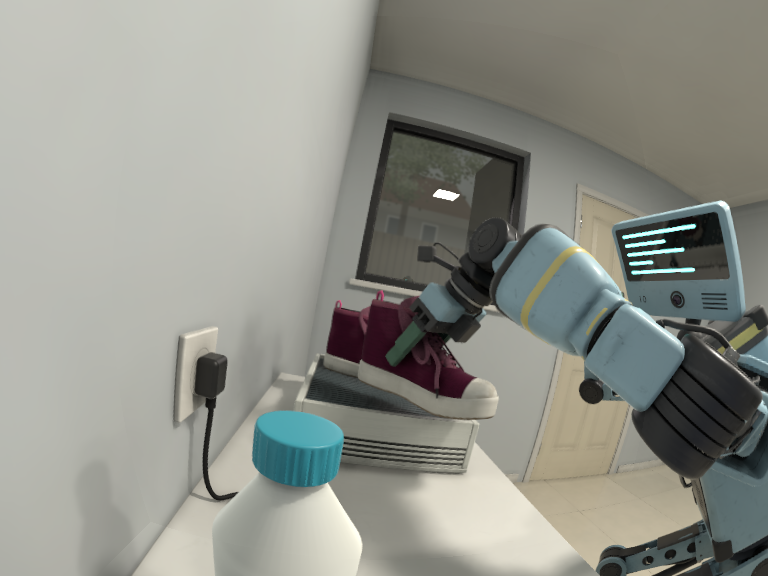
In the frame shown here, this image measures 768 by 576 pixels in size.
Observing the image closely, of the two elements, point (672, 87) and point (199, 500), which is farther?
point (672, 87)

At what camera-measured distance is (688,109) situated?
1272 millimetres

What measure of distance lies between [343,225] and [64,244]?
69.32 inches

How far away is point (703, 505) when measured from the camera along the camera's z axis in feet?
1.255

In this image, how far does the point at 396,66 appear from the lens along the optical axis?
1.807 metres

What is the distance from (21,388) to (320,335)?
1.758m

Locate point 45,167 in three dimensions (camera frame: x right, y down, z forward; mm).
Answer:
(-142, -51, 89)

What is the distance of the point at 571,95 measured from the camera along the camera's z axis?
1644 millimetres

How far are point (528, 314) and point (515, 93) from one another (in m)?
2.058

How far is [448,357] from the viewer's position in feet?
1.543

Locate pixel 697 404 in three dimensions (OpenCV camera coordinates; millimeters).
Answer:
(225, 84, 166)

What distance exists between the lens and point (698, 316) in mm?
489

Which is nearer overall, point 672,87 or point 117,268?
point 117,268

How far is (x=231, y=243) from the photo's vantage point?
0.365m

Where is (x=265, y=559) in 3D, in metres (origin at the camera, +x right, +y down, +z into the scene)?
(-0.045, 0.103, 0.098)

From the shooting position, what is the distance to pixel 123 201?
15.5cm

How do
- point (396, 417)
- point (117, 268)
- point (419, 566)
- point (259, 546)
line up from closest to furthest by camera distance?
1. point (259, 546)
2. point (117, 268)
3. point (419, 566)
4. point (396, 417)

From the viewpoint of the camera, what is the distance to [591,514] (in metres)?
1.491

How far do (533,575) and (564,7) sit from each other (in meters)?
1.837

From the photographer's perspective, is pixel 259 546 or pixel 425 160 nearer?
pixel 259 546

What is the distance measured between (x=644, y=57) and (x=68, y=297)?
2092 millimetres

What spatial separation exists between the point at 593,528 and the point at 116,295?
221.0cm

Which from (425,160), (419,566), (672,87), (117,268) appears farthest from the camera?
(425,160)
